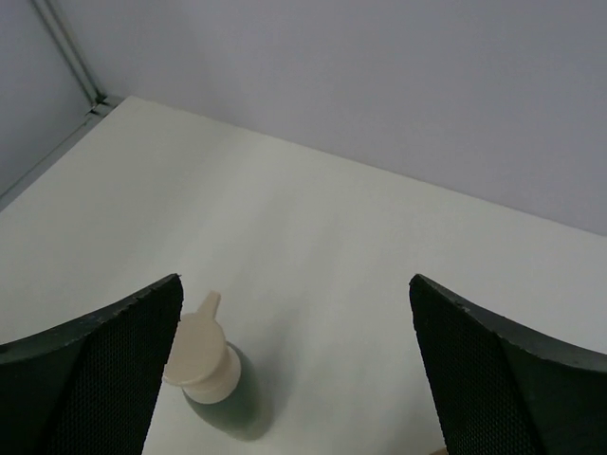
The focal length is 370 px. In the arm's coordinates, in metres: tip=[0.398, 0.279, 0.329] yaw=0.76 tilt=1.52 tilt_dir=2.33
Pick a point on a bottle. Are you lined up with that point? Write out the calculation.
Bottle: at (204, 365)
Going straight down, the gripper lands at: (302, 423)
Gap right in the picture ~ -0.059 m
Gap up in the picture ~ 0.000 m
Picture right, in the arm's axes = (cos(yaw), sin(yaw)) = (cos(0.76), sin(0.76)) = (0.725, 0.689)
Picture up, in the arm's axes = (-sin(yaw), cos(yaw)) = (-0.689, 0.725)
Move = gap right * picture right + gap up * picture up = -0.059 * (0.725, 0.689) + 0.000 * (-0.689, 0.725) = (-0.043, -0.041) m
New position = tip + move = (0.398, 0.279) + (-0.043, -0.041) = (0.355, 0.238) m
Length of the move = sqrt((-0.043)**2 + (-0.041)**2) = 0.059 m
Lined up (within 0.02 m)? 0.059 >= 0.02, so no
